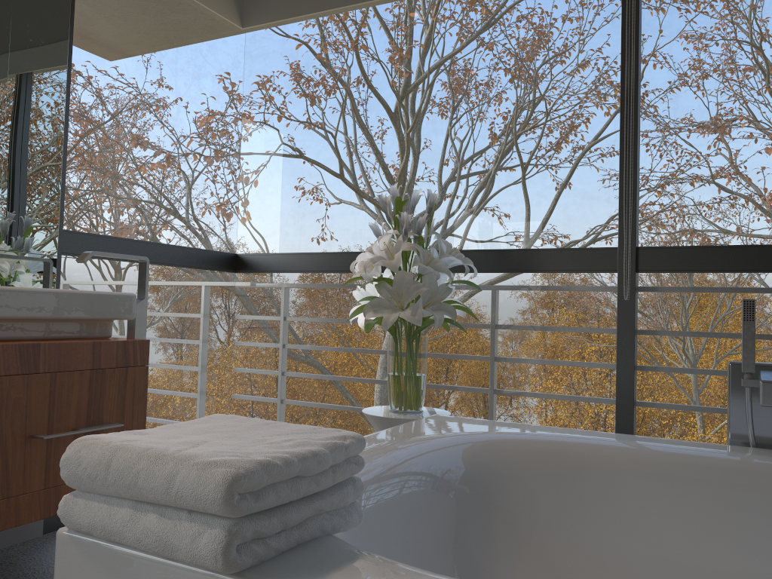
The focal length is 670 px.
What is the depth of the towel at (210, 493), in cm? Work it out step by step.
Edges: (60, 472), (362, 493)
Physical size ~ 43.4 cm
Size in pixels = sqrt((362 - 60)**2 + (493 - 472)**2) = 303 px
Distance from the camera = focal length * physical size / size in pixels = 670 * 43.4 / 303 = 96.0 cm
